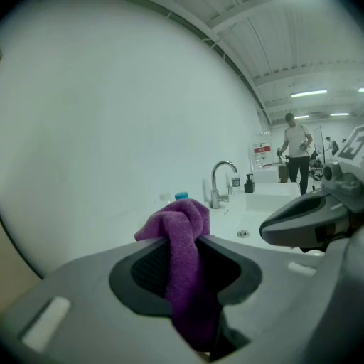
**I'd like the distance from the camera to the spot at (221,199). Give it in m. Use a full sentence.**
From the viewpoint of this photo, the spot at (221,199) is 0.567 metres away.

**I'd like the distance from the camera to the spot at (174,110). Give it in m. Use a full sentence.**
From the viewpoint of this photo, the spot at (174,110) is 0.483 metres away.

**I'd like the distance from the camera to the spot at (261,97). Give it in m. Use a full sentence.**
From the viewpoint of this photo, the spot at (261,97) is 2.292 metres away.

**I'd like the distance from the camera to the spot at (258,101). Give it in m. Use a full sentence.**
From the viewpoint of this photo, the spot at (258,101) is 2.504 metres away.

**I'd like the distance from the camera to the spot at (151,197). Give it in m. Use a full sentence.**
From the viewpoint of this photo, the spot at (151,197) is 0.409 metres away.

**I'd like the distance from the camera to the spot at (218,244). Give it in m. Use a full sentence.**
From the viewpoint of this photo, the spot at (218,244) is 0.080 metres away.

